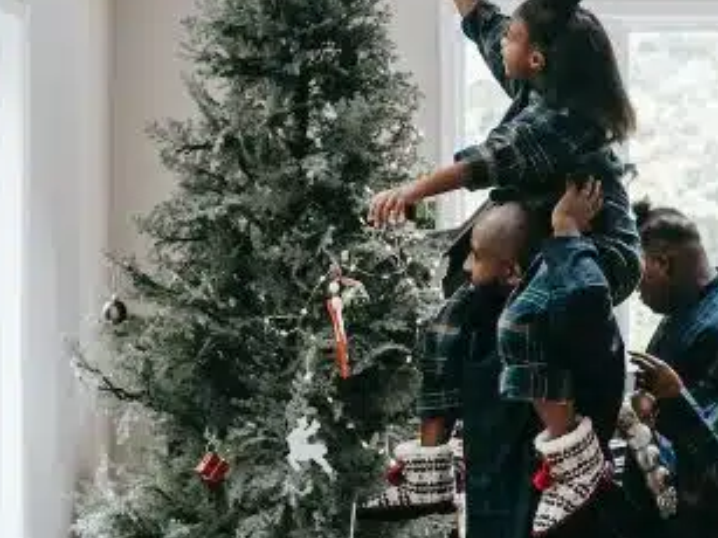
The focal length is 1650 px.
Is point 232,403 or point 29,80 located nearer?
point 232,403

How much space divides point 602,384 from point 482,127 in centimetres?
310

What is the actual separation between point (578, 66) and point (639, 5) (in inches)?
117

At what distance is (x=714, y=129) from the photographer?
5.21m

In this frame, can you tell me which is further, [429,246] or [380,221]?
[429,246]

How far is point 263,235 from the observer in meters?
3.02

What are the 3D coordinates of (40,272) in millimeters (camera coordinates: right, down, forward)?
(-727, 8, 3765)

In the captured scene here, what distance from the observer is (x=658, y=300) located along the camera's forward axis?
9.39 ft

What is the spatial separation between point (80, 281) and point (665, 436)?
7.17ft

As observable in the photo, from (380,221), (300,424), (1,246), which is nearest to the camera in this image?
(380,221)

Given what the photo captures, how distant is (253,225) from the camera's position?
303 cm

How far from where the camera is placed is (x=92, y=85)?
4560mm

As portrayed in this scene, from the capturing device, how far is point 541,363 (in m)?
2.04

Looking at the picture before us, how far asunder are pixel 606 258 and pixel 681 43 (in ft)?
10.5

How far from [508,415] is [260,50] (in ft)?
3.66

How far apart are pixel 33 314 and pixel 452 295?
167cm

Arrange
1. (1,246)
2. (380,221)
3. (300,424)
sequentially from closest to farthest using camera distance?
(380,221)
(300,424)
(1,246)

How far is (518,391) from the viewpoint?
2.04 meters

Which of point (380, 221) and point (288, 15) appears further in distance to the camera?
point (288, 15)

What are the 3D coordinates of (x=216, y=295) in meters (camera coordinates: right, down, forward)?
(-0.26, 0.05, 3.05)

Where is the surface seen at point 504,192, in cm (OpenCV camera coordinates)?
(20, -10, 225)

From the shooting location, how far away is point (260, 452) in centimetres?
300

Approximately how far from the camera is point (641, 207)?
2896 mm
